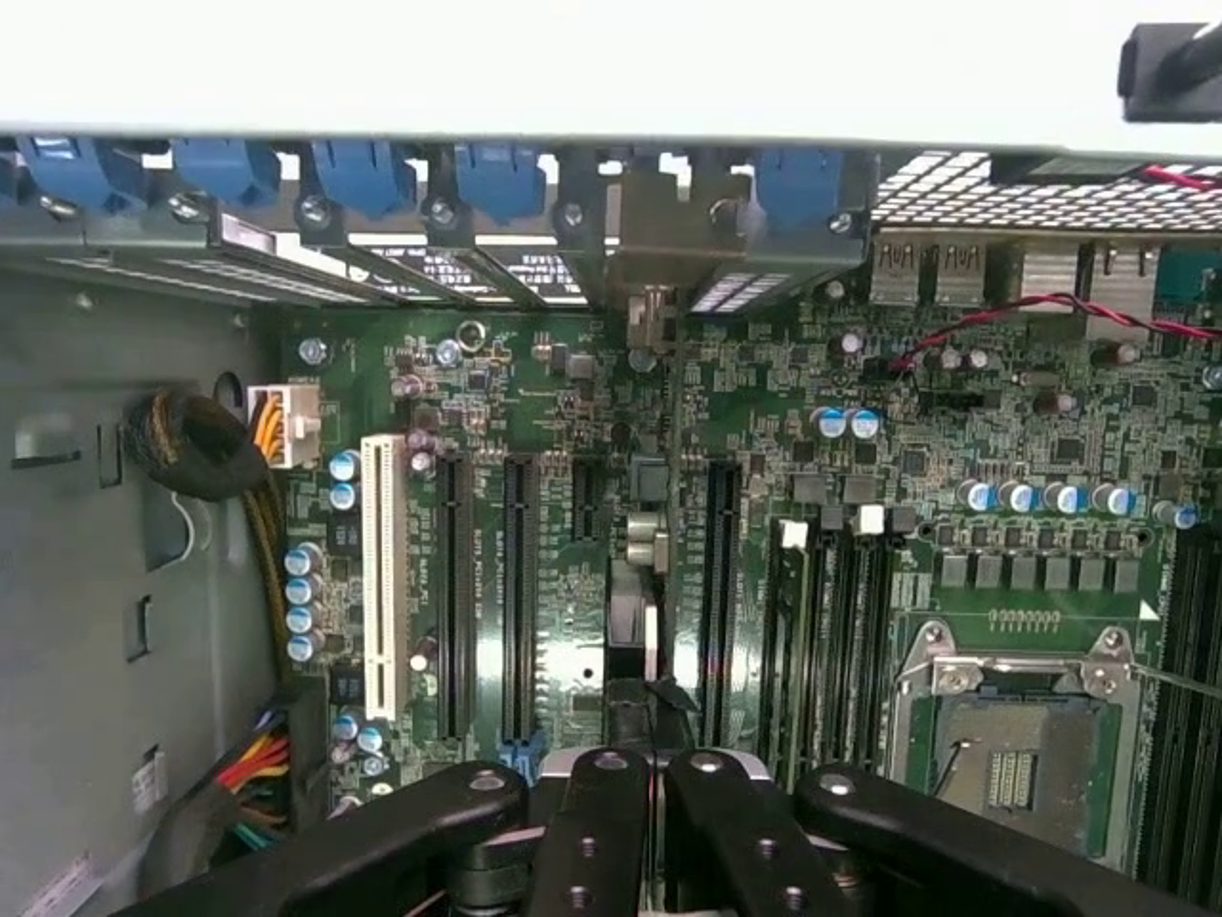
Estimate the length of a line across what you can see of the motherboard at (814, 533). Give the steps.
True size ≈ 28.3 cm
Edges: (284, 489), (1201, 566)
Size in the image = √((1201 − 284)² + (566 − 489)²) = 920 px
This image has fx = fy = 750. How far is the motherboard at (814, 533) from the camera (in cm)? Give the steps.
Depth = focal length × true size / size in the image = 750 × 28.3 / 920 = 23.1 cm
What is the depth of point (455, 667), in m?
0.24
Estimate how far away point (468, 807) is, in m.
0.09
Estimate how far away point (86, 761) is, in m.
0.16
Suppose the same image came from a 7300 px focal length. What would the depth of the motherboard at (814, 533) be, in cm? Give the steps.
Depth = focal length × true size / size in the image = 7300 × 28.3 / 920 = 224.6 cm
